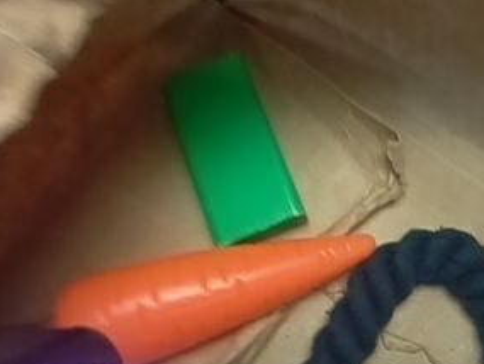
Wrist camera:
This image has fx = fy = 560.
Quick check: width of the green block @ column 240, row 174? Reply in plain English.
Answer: The green block @ column 240, row 174 is approximately 2.9 cm in width.
